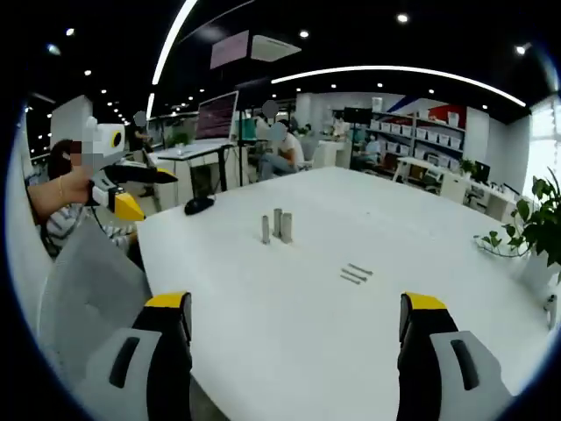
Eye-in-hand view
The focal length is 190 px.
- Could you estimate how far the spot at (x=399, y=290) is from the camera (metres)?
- 0.27 m.
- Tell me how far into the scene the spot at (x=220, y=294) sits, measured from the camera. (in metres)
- 0.26 m.
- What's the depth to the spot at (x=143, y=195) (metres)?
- 2.69 m.
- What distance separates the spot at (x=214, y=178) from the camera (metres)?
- 2.33 m.
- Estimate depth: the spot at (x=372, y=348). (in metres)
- 0.18 m.
